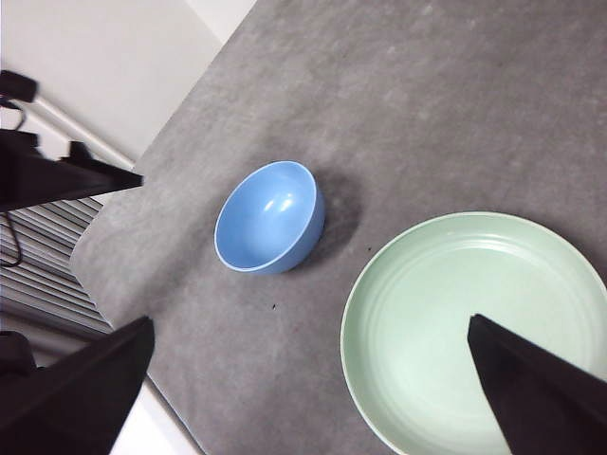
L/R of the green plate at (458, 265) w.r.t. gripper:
right
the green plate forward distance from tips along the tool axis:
22.5 cm
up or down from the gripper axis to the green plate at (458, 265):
down
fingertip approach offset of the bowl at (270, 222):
37.9 cm
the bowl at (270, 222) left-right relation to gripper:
left
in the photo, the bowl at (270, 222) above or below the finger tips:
above
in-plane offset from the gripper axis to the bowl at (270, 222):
left by 4.9 cm / down by 11.0 cm
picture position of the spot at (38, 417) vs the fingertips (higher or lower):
lower
